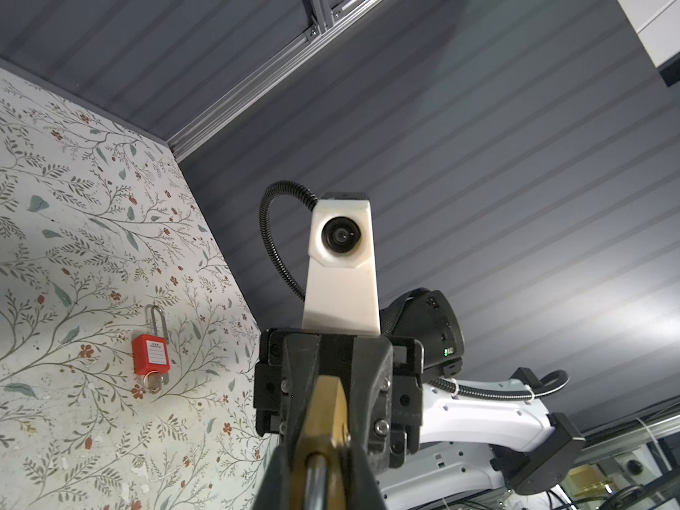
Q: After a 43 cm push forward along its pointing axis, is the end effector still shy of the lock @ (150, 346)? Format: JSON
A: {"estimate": false}
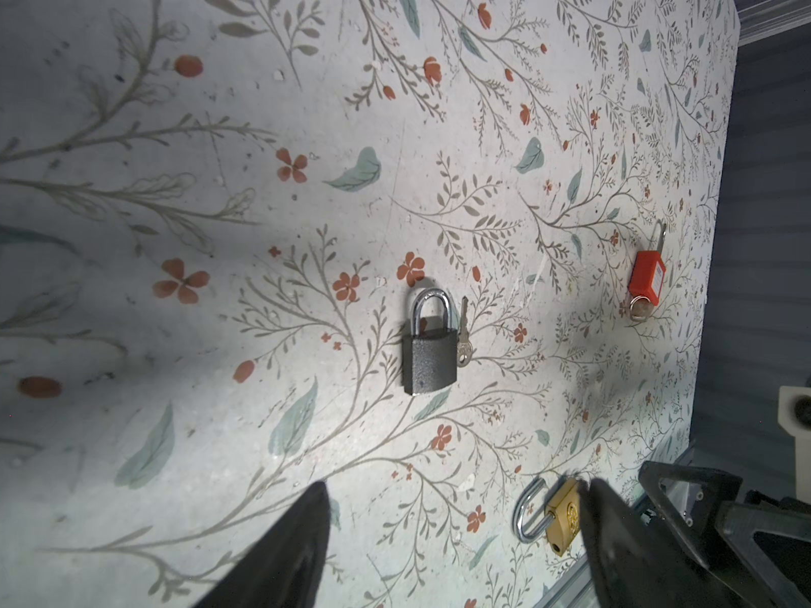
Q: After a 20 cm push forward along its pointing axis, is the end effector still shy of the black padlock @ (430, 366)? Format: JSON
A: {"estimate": false}
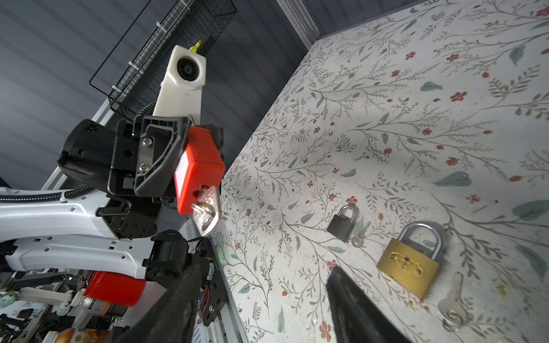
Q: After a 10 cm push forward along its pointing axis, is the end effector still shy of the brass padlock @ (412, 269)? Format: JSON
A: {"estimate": false}
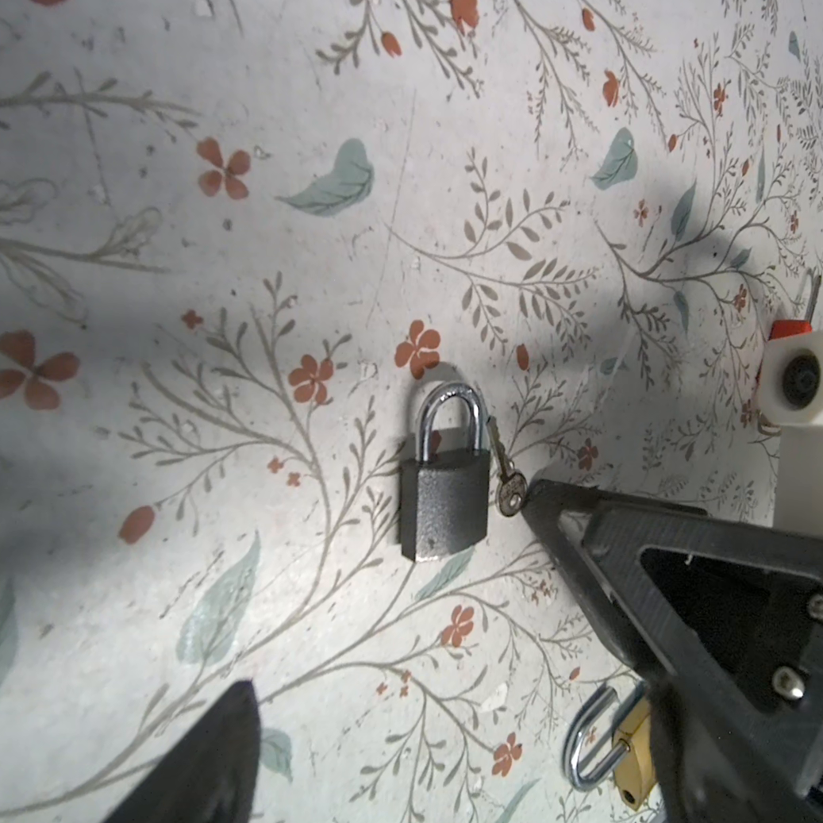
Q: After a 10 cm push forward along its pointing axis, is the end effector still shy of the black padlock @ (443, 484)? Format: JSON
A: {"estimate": false}
